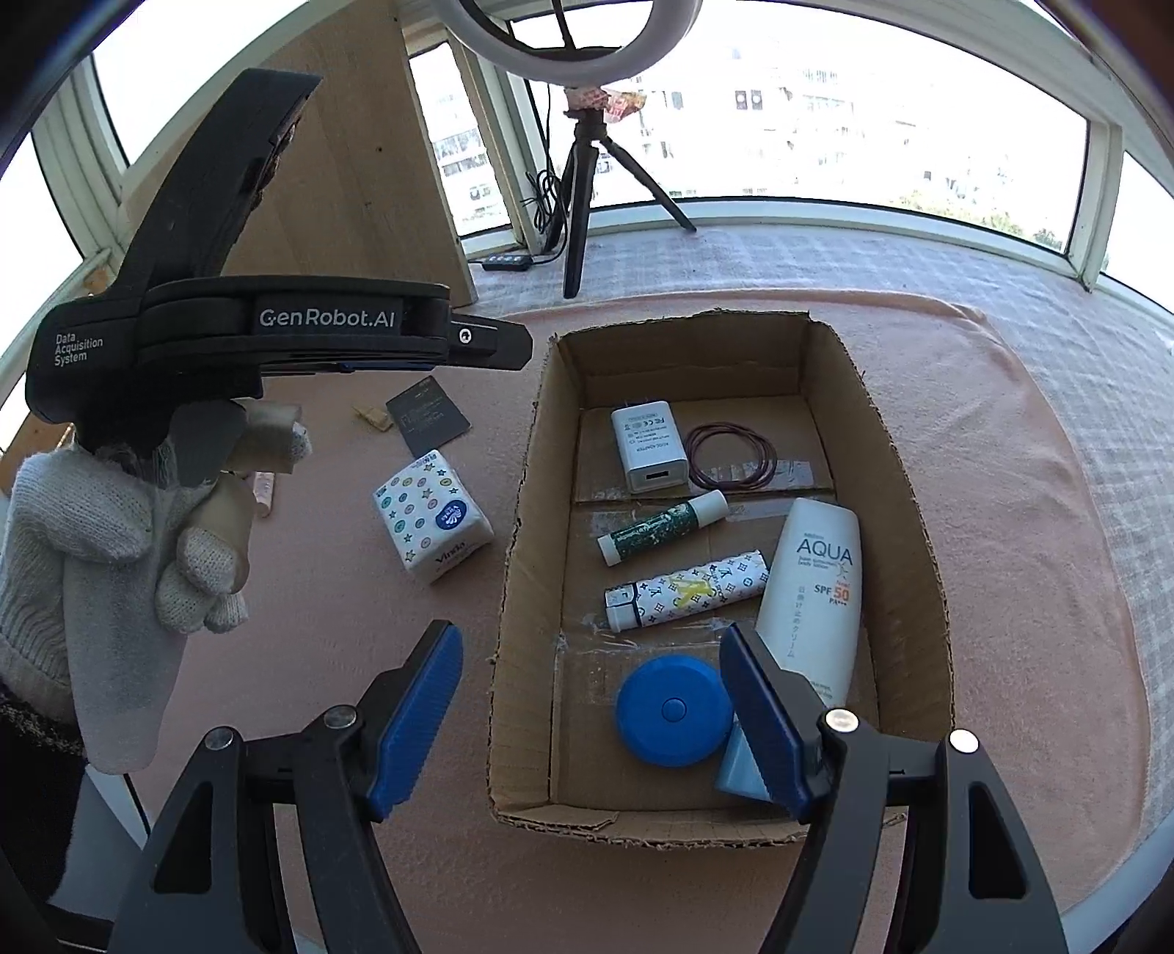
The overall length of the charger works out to five centimetres.
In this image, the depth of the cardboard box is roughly sixteen centimetres.
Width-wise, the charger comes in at three centimetres.
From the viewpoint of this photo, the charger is twenty-four centimetres away.
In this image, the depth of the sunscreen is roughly eighteen centimetres.
